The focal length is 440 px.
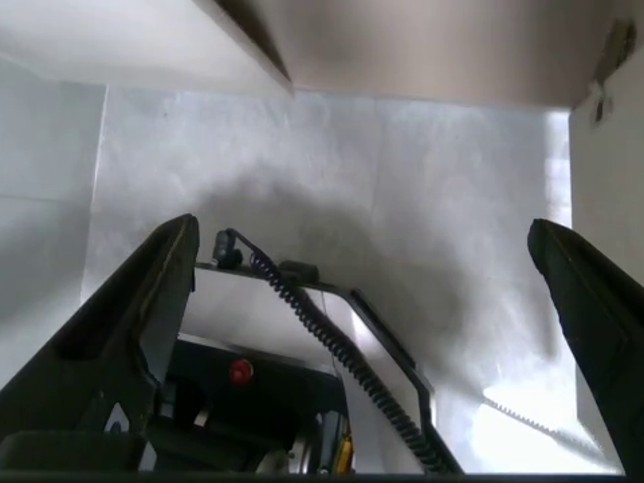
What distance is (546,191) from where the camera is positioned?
640mm

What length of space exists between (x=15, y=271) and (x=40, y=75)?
32.0 centimetres

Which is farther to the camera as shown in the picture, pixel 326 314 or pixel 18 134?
pixel 18 134

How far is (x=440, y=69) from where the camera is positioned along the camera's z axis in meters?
0.561

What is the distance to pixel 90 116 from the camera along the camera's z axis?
0.808m

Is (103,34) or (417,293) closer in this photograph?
(103,34)

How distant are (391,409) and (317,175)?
0.401 meters

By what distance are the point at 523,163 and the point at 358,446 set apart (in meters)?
0.460

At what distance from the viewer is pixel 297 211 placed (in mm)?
749

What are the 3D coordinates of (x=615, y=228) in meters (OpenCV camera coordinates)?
(0.273, -0.012, 0.401)

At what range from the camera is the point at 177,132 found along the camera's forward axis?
79.8 centimetres

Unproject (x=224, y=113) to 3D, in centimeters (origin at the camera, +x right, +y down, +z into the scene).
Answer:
(-16.8, -22.3, 77.3)

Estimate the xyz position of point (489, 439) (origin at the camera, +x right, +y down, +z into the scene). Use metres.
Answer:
(0.258, 0.306, 0.672)

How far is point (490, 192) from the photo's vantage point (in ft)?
2.177

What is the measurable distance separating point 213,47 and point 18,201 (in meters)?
0.486

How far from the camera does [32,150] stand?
728 mm

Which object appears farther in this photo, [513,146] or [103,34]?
[513,146]

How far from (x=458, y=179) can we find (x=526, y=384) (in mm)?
328

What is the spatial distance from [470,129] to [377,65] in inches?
7.37

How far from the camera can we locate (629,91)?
0.373 metres

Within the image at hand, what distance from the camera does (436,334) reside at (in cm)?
69.1
